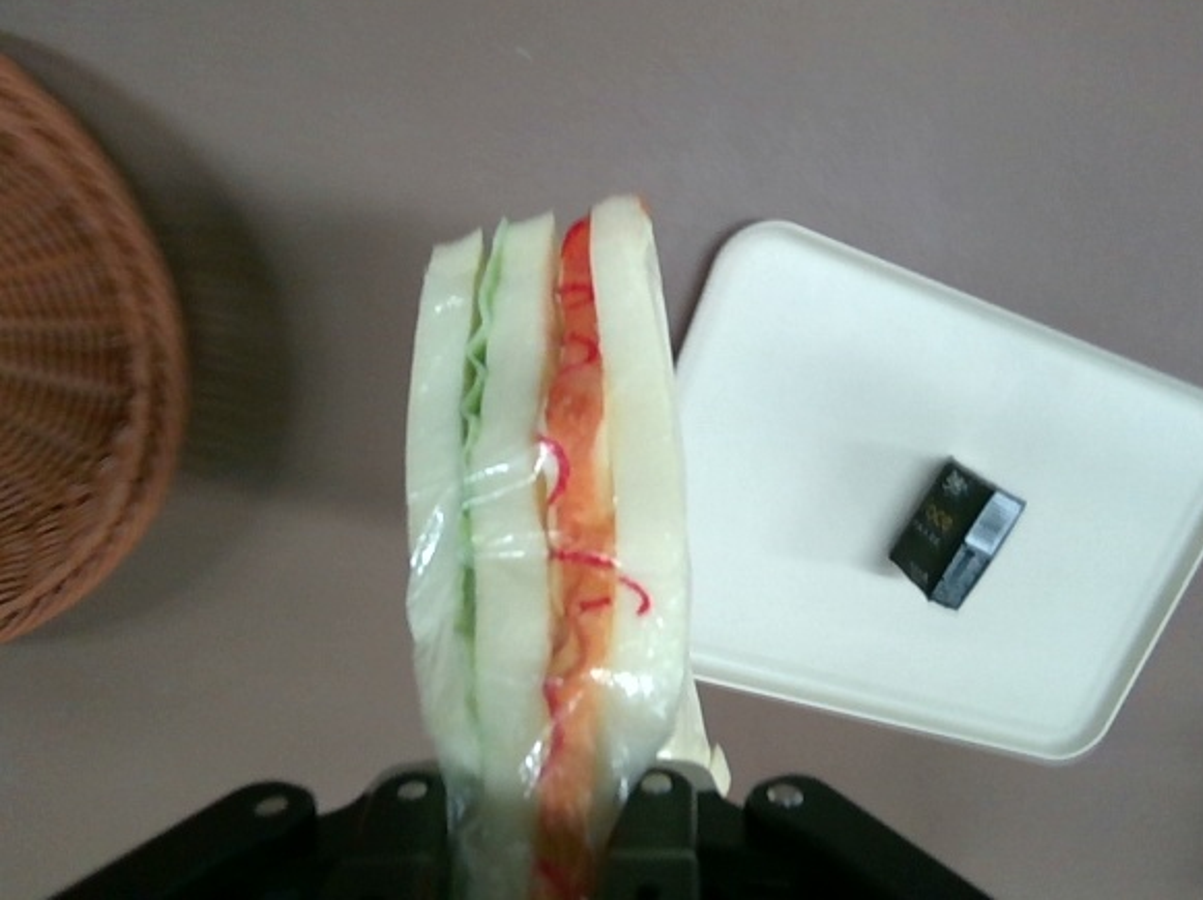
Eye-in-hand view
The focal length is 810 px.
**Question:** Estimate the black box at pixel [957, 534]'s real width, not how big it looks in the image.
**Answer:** 0.053 m

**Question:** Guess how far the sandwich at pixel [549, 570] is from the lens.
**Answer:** 0.119 m

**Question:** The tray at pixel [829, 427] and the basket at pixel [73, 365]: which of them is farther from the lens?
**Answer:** the tray

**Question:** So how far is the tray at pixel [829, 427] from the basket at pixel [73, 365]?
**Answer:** 0.381 m

